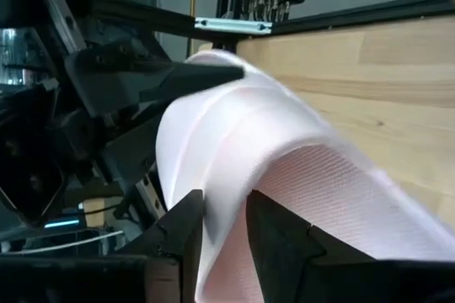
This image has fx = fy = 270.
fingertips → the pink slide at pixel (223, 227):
0.016 m
